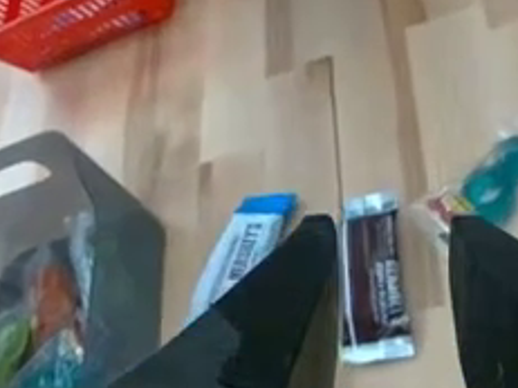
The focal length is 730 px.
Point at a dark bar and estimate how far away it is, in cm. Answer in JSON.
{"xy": [375, 276], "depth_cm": 32.0}
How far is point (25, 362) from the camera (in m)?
0.374
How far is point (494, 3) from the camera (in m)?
0.377
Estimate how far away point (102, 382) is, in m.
0.318
